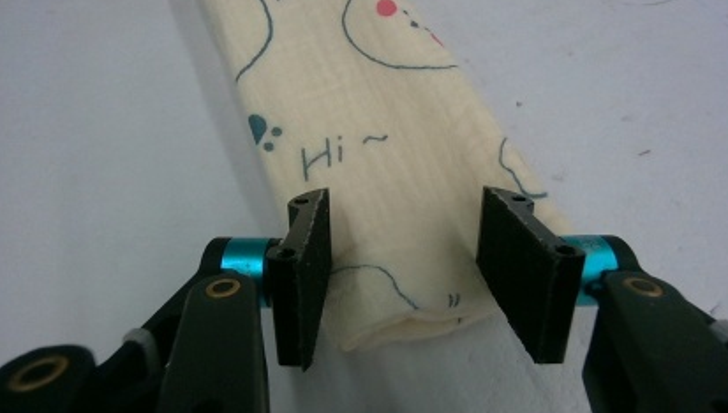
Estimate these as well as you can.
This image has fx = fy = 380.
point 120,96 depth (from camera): 145 mm
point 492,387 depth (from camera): 96 mm
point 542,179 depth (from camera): 123 mm
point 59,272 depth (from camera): 114 mm
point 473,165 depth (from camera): 106 mm
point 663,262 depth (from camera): 110 mm
